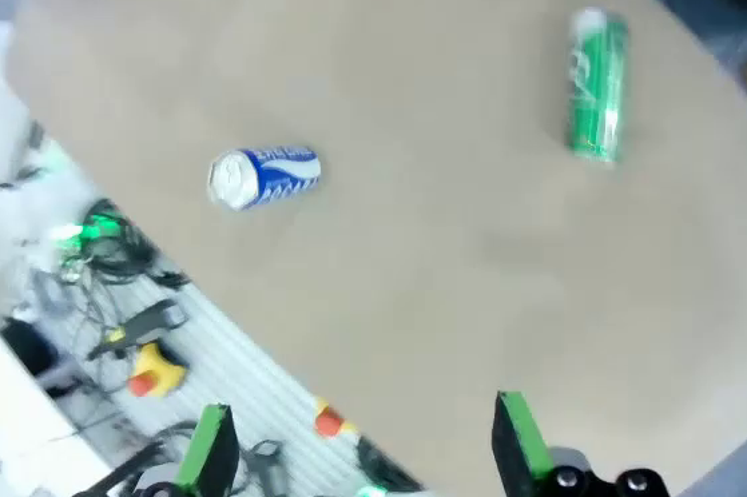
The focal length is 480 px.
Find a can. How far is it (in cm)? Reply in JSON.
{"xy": [246, 179], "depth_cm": 40.6}
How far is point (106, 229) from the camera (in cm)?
74.4
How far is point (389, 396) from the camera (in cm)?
53.7
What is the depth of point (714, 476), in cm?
119.3
